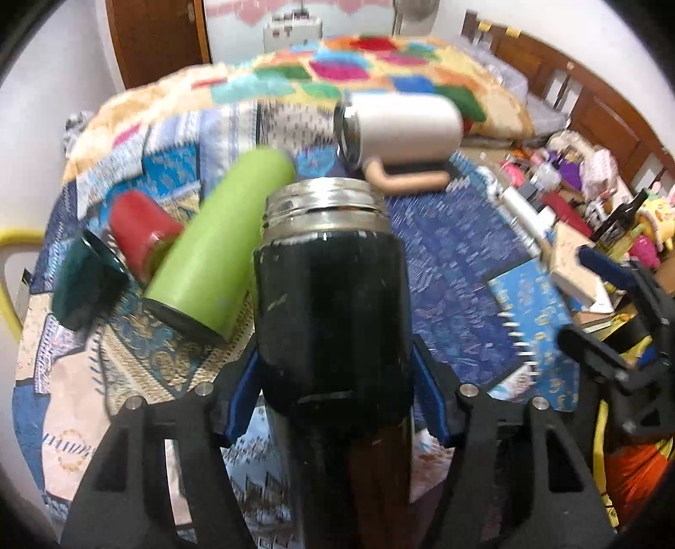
- the red cup depth from viewpoint: 16.4cm
- depth of the white mug: 22.5cm
- camera distance the spot at pixel x=298, y=161 minus the green bottle at x=224, y=244: 13.3cm
- the black flask camera depth: 8.1cm
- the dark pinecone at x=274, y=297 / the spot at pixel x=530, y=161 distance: not in view
